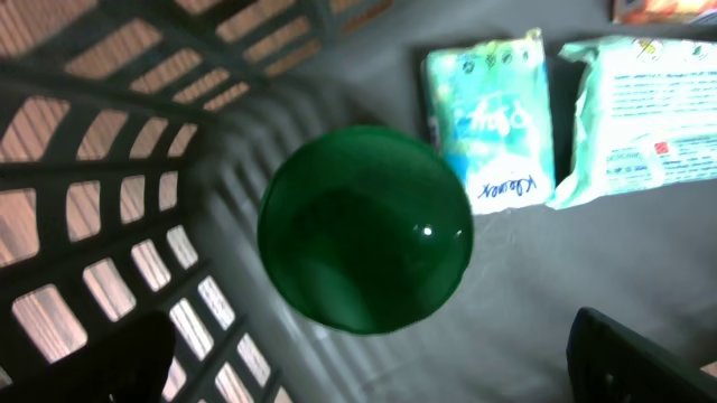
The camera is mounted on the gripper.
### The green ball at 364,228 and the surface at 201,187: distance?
About 11.6 cm.

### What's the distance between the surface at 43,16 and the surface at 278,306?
About 16.3 cm.

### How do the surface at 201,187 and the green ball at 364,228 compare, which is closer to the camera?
The green ball at 364,228.

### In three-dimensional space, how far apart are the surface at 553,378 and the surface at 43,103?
About 25.8 cm.

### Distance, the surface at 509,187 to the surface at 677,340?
About 14.4 cm.

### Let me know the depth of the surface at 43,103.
About 9.1 cm.

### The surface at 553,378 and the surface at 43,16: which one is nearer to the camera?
The surface at 43,16.

